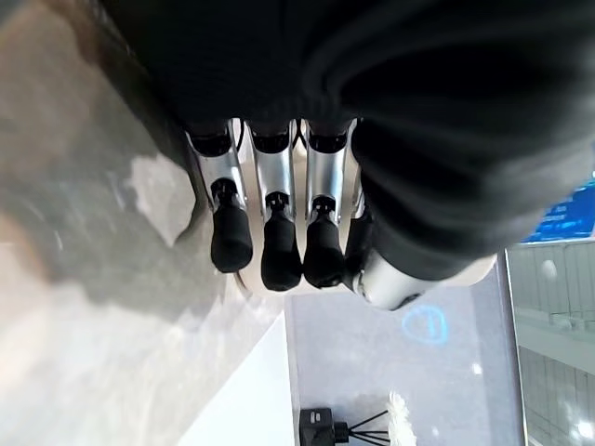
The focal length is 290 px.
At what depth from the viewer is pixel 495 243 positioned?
0.212 feet

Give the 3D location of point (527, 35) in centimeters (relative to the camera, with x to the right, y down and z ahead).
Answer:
(3.0, -2.7, 3.8)

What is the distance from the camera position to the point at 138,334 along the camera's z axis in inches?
3.06

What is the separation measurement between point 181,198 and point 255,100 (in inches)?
1.82

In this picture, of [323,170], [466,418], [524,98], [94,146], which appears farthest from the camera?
[466,418]

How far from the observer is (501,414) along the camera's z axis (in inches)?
17.18

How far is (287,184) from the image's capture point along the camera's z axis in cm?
13.3

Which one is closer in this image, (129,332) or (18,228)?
(18,228)

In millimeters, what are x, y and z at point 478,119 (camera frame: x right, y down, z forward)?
(27, -19, 45)

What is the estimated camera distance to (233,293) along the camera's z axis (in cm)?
16.0

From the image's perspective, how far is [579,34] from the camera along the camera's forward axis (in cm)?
3.7

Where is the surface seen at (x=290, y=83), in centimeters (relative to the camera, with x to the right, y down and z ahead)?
(-0.3, -3.4, 6.3)

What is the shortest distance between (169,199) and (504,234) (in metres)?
0.09

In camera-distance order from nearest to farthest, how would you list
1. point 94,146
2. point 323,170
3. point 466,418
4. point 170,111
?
1. point 94,146
2. point 170,111
3. point 323,170
4. point 466,418

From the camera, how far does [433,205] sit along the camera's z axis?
61 millimetres

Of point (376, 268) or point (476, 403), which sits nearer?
point (376, 268)

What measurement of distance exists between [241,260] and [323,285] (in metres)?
0.04

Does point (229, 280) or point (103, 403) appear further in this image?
point (229, 280)

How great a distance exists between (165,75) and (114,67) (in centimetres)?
1.1

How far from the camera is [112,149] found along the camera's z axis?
0.07 m

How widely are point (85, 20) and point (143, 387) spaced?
8.9 centimetres

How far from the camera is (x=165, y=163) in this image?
0.09 metres

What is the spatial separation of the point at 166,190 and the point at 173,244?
0.02m
